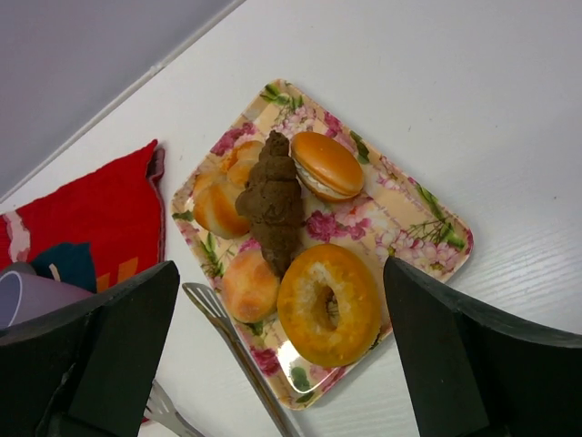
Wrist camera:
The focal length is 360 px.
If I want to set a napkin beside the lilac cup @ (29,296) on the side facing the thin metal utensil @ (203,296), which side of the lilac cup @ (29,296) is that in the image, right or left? right
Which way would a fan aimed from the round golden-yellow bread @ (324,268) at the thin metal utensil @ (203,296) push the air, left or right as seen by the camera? left
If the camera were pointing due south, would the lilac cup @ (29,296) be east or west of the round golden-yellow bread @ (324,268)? east
